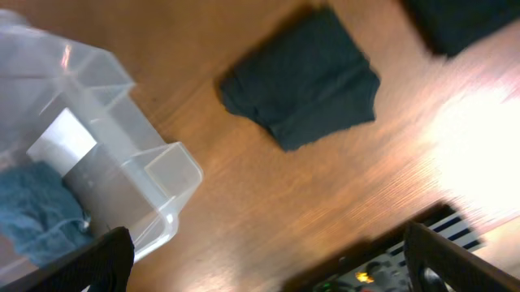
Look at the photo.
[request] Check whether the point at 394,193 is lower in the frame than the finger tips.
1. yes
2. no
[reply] 2.
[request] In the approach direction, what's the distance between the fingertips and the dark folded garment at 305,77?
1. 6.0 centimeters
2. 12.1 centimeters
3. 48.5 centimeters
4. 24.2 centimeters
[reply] 4.
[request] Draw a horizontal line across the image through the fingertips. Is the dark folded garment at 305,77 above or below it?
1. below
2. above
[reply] 2.
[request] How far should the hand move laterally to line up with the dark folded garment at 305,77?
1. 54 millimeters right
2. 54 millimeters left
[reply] 1.
